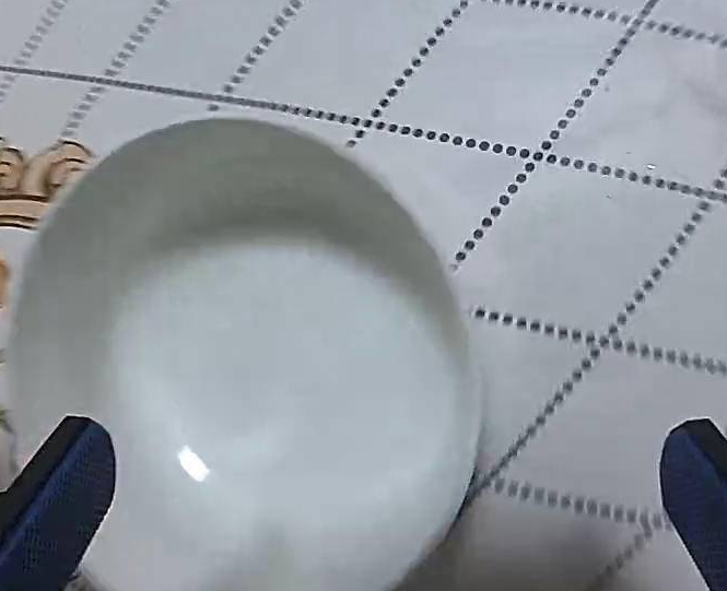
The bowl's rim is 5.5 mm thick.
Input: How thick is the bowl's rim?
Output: The bowl's rim is 5.5 mm thick.
Input: Along the viewing direction, how far away is the plain white bowl @ (x=242, y=353)? In cm, please.
Output: 24.7
Input: Guess how far the surface at (x=406, y=199) is from the lens. In cm, please.
Output: 23.6
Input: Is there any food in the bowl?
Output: No, it looks empty.
Input: Find the depth of the surface at (x=138, y=353). In cm, please.
Output: 24.5
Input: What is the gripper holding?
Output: The gripper doesn't appear to be holding anything; its jaws are open.
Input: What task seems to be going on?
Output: The gripper seems to be positioned over a bowl, perhaps to pick it up or to put something in it.
